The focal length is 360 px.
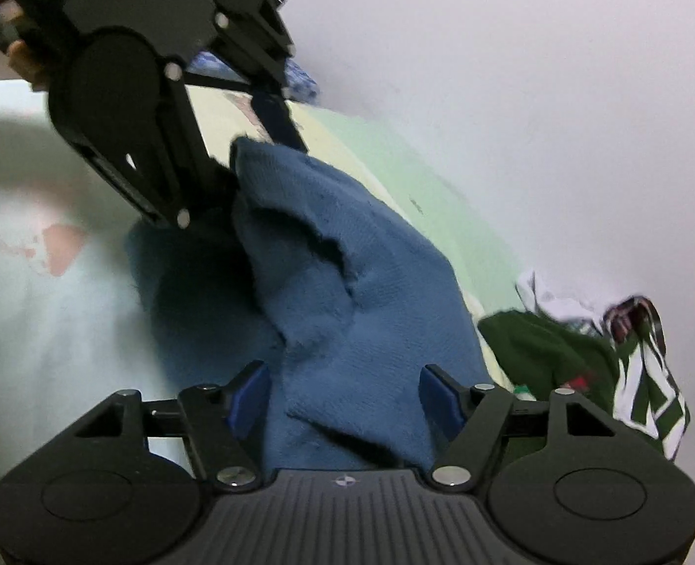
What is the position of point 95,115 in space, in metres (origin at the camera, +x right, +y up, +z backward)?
(-0.068, 0.045, -0.074)

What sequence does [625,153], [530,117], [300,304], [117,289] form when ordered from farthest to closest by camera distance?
[530,117] > [625,153] > [117,289] > [300,304]

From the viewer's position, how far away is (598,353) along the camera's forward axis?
0.377m

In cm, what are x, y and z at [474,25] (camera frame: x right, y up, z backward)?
(23.3, 47.1, -52.5)

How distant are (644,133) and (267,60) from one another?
60.5 centimetres

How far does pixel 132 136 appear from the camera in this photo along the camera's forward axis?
86mm

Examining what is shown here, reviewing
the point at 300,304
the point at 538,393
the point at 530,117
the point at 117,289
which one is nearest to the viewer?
the point at 300,304

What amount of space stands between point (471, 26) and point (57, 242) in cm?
70.1

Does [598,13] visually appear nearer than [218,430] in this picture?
No

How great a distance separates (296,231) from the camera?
0.130 meters

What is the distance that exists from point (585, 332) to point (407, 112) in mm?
502

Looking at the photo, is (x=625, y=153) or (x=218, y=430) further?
(x=625, y=153)

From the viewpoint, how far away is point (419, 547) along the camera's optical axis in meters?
0.039

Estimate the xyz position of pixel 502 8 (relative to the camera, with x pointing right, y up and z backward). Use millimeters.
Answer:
(280, 495, -484)

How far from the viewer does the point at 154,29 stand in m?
0.082

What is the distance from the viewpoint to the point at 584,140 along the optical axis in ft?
1.582

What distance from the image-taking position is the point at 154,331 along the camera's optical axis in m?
0.179

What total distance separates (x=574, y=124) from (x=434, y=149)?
0.268 meters

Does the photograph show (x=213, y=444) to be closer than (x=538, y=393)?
Yes

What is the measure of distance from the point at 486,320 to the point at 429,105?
1.428ft

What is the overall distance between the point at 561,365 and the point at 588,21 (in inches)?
22.32

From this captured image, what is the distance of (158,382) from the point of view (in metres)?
0.167

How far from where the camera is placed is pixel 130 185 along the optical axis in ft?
0.300
